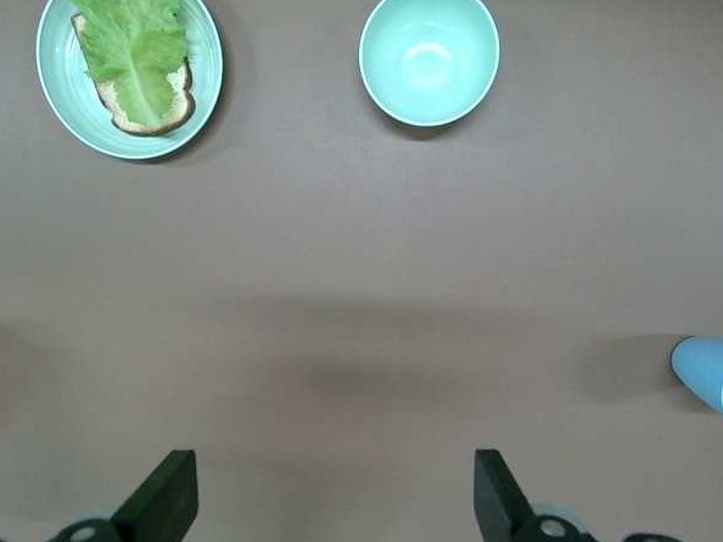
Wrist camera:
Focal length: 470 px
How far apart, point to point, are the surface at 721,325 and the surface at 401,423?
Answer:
about 38.4cm
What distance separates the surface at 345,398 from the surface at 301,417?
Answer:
about 5.9cm
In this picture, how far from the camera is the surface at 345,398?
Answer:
about 56.3cm
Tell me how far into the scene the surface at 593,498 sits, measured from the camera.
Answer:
about 56.3cm
